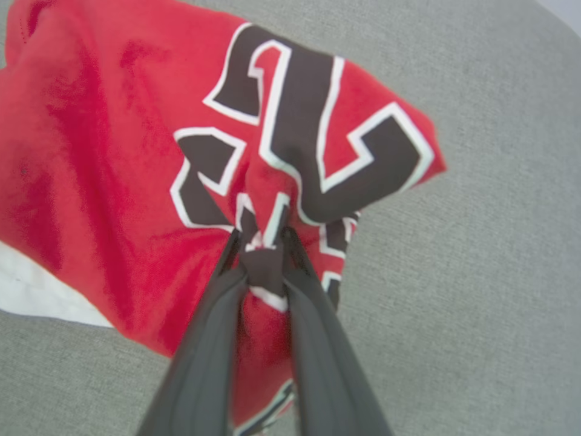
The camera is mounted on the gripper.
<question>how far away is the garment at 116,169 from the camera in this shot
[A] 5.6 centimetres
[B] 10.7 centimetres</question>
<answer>[B]</answer>
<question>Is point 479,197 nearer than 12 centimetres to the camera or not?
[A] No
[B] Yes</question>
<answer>[A]</answer>
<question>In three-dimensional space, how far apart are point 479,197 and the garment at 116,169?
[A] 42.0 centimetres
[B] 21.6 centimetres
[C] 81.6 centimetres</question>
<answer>[B]</answer>
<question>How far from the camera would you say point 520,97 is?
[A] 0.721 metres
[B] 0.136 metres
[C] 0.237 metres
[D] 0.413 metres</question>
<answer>[C]</answer>
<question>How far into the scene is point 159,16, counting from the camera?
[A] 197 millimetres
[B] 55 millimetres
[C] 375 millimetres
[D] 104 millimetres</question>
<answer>[D]</answer>
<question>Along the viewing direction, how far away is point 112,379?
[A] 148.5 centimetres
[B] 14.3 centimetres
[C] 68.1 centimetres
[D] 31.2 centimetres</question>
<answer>[B]</answer>
